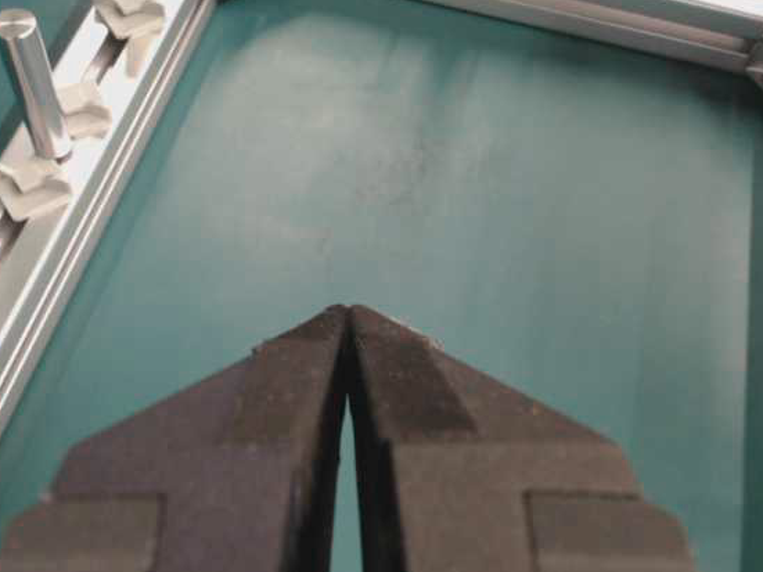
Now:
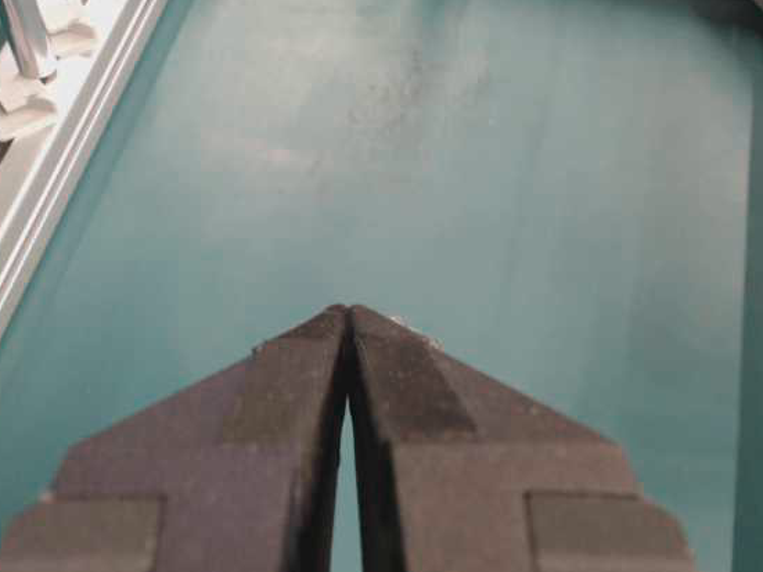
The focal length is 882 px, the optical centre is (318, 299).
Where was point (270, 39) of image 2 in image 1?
[279, 116]
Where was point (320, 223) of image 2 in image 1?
[329, 299]
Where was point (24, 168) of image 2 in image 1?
[38, 246]
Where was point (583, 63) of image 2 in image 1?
[586, 139]
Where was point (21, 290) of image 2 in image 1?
[32, 366]
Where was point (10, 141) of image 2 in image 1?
[24, 221]
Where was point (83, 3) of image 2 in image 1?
[98, 84]
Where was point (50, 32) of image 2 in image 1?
[65, 113]
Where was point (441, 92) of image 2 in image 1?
[446, 168]
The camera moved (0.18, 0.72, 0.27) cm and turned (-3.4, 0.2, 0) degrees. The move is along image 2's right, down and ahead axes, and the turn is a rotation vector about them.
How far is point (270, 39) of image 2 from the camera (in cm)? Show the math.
Same point in image 1: (279, 116)
Lens distortion: small
Corrected for the turn = (279, 116) rotated by (3.4, -0.2, 0) degrees = (275, 61)
Shift in y = 61 - 39 = 22 px
Pixels from centre = 61 - 299 = -238 px
Depth = (focal length × move down - pixels from centre × move ahead) / shift = (882 × 0.72 - (-238) × 0.27) / 22 = (635.04 - (-64.26)) / 22 = 699.3 / 22 = 31.8 cm
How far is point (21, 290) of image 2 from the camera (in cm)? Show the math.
Same point in image 1: (32, 366)
Lens distortion: small
Corrected for the turn = (32, 366) rotated by (3.4, -0.2, 0) degrees = (29, 314)
Shift in y = 314 - 290 = 24 px
Pixels from centre = 314 - 299 = 15 px
Depth = (focal length × move down - pixels from centre × move ahead) / shift = (882 × 0.72 - 15 × 0.27) / 24 = (635.04 - 4.05) / 24 = 630.99 / 24 = 26.3 cm
